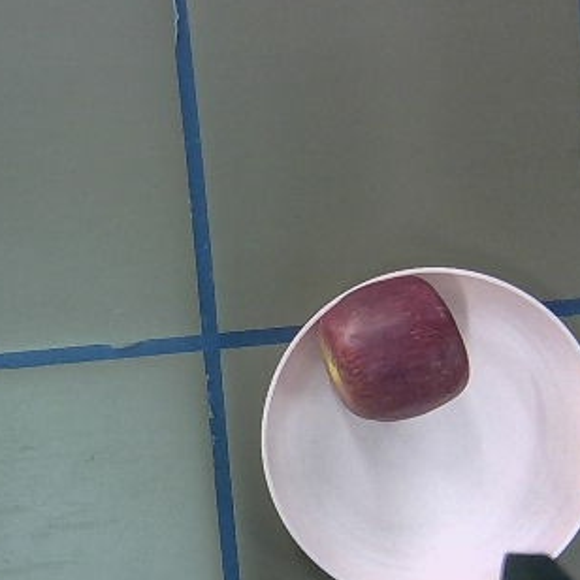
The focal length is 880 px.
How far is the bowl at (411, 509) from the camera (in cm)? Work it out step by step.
Real size ≈ 19.6 cm
Opposite edges: (290, 533), (574, 338)
Apparent size = sqrt((574 - 290)^2 + (533 - 338)^2) = 345 px
Distance from the camera = focal length * real size / apparent size = 880 * 19.6 / 345 = 50.0 cm
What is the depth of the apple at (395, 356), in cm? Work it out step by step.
Real size ≈ 7.5 cm
Opposite edges: (371, 283), (416, 417)
Apparent size = sqrt((416 - 371)^2 + (417 - 283)^2) = 141 px
Distance from the camera = focal length * real size / apparent size = 880 * 7.5 / 141 = 46.8 cm
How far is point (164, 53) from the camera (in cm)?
52.0
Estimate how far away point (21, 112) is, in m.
0.523
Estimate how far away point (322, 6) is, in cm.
51.8
